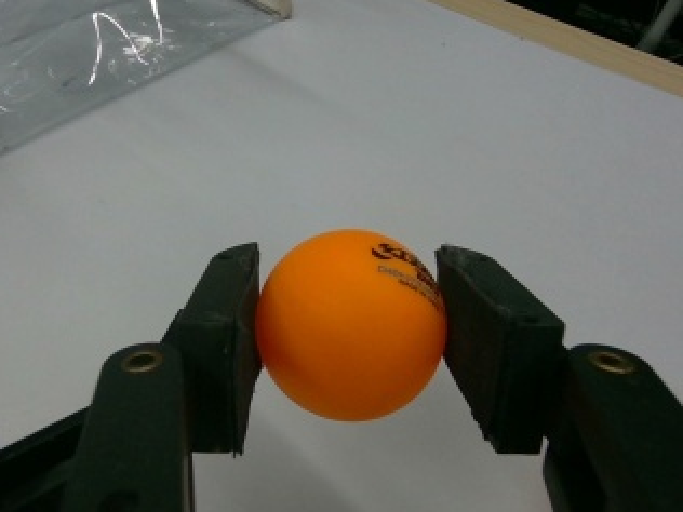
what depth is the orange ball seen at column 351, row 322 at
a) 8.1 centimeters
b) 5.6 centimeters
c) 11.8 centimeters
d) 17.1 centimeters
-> a)
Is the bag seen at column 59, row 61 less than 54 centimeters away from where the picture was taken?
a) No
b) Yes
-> b)
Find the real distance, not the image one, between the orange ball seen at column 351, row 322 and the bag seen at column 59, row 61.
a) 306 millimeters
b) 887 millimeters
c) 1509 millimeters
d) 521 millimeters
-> a)
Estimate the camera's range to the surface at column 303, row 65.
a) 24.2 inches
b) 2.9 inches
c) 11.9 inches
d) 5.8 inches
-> c)
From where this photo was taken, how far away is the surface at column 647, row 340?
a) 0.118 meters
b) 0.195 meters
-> b)
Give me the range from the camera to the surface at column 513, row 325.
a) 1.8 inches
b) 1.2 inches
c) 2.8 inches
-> c)
